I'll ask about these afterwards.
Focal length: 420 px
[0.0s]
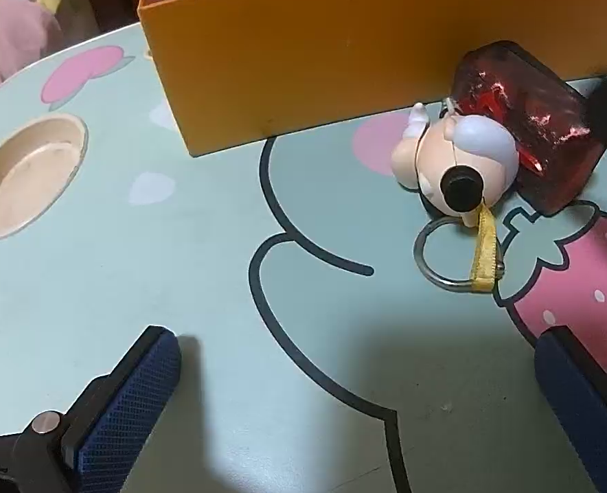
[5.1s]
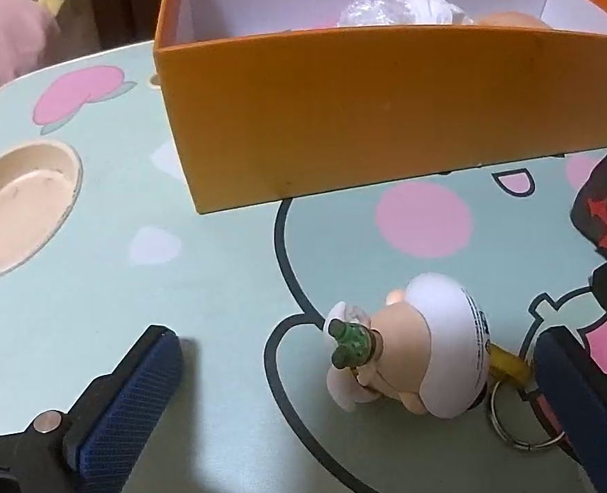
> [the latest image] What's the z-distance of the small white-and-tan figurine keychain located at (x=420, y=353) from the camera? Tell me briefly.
87 millimeters.
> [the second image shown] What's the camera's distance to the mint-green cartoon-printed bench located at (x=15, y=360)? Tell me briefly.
About 117 millimeters from the camera.
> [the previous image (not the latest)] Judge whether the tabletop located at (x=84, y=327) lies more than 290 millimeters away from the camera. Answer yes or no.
No.
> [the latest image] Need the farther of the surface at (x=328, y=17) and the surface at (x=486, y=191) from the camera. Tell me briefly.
The surface at (x=328, y=17).
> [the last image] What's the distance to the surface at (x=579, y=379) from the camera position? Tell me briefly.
It's 75 millimeters away.
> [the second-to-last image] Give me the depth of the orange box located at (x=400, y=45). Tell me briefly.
Estimated at 138 millimeters.
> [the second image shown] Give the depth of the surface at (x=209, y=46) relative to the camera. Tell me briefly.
97 millimeters from the camera.
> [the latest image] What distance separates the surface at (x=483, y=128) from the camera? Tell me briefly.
Approximately 143 millimeters.
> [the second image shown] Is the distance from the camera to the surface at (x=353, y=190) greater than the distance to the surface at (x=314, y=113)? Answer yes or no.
Yes.
